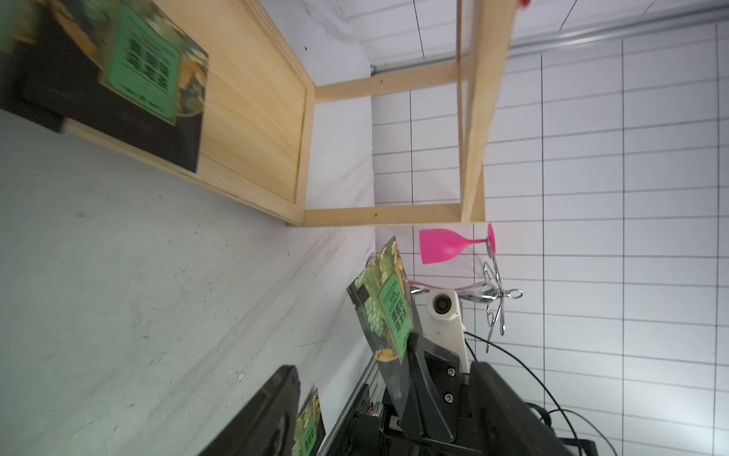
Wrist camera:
Q: Suppose the robot spins its wrist half a turn around the camera's viewing axis. Would the black packets seen at (146, 75) then appear right or left of the held packet seen at (388, 312)?
A: right
Q: If this photo were printed on thin paper and viewed through the back against a light, would the black packets seen at (146, 75) appear to the left or right of the held packet seen at (388, 312)?
A: right
